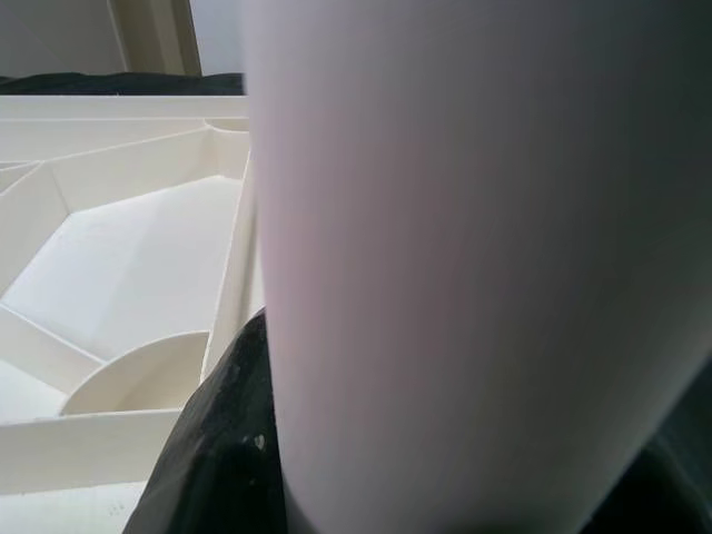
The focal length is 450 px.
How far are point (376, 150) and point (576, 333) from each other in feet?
0.096

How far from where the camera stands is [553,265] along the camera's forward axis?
0.045 meters

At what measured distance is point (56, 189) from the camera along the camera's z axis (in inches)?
8.91

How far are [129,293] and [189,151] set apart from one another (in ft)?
0.370

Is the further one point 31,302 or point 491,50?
point 31,302

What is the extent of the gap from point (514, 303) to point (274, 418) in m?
0.035

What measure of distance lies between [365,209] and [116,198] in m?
0.238

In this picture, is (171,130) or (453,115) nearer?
(453,115)

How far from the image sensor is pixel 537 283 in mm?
45

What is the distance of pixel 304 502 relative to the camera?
0.198 ft

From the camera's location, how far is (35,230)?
214 millimetres

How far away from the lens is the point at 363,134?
1.69 inches

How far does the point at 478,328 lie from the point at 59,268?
0.662 ft

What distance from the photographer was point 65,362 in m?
0.138

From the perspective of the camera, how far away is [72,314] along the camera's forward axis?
0.535ft

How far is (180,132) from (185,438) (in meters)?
0.235

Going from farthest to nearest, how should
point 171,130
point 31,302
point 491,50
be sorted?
point 171,130
point 31,302
point 491,50

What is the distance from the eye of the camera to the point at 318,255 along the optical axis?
1.96 inches

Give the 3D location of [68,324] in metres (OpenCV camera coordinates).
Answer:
(-0.101, 0.022, 0.157)

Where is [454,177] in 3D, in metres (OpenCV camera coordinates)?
(0.009, -0.008, 0.042)

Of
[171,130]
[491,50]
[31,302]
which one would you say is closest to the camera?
[491,50]

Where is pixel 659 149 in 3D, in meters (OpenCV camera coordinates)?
(0.027, -0.010, 0.040)

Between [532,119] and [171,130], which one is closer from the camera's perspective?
[532,119]
